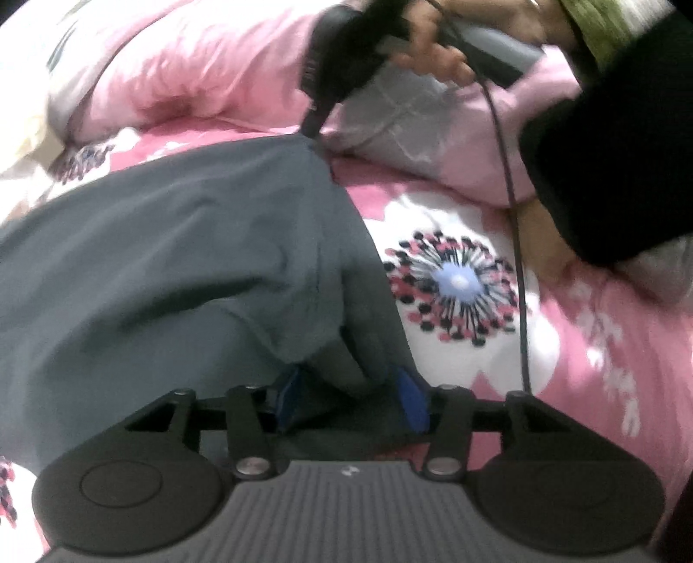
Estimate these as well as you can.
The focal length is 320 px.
Question: camera distance: the spot at (x=393, y=429) less than the spot at (x=607, y=286)? Return a boolean.
Answer: true

Question: is the spot at (x=212, y=139) nearer to camera compared to the spot at (x=463, y=50)
Return a boolean.
Answer: false

Question: Does the spot at (x=506, y=158) fall at a range of less than 40 cm from the camera? Return a boolean.
Answer: true

Question: How far is the spot at (x=463, y=50) from the spot at (x=377, y=416)? Roughly is fine. Answer in a sentence.
Answer: The Euclidean distance from the spot at (x=463, y=50) to the spot at (x=377, y=416) measures 25 cm.

Question: Can you tell how far the spot at (x=377, y=416) is from the camera? Roughly is fine. Answer in a sentence.
Answer: The spot at (x=377, y=416) is at a depth of 17 cm.

Question: How much is the distance from the spot at (x=393, y=429) to the spot at (x=212, y=139)? Roughly is fine. Reply in plain English.
Answer: Straight-line distance, the spot at (x=393, y=429) to the spot at (x=212, y=139): 39 cm.

Question: Estimate the real-world distance between the spot at (x=607, y=286) and the spot at (x=506, y=158). Roughly is fine. Answer in a sentence.
Answer: The vector from the spot at (x=607, y=286) to the spot at (x=506, y=158) has a length of 19 cm.

